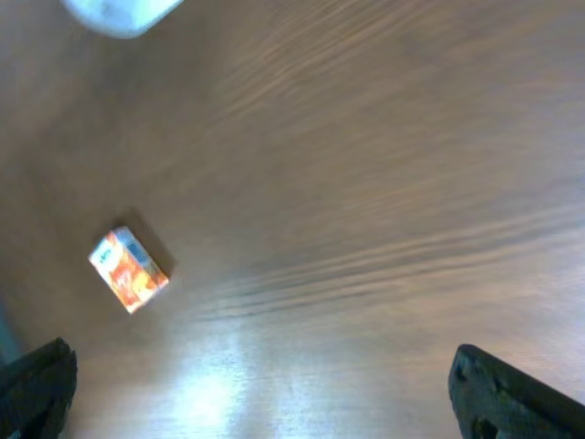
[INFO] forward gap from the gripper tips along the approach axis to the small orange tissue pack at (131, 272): 0.273 m
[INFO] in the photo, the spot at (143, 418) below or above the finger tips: below
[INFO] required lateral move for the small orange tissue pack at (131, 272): left
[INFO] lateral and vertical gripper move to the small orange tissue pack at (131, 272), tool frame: left: 0.135 m, down: 0.147 m
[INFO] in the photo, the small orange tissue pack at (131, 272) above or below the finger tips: above
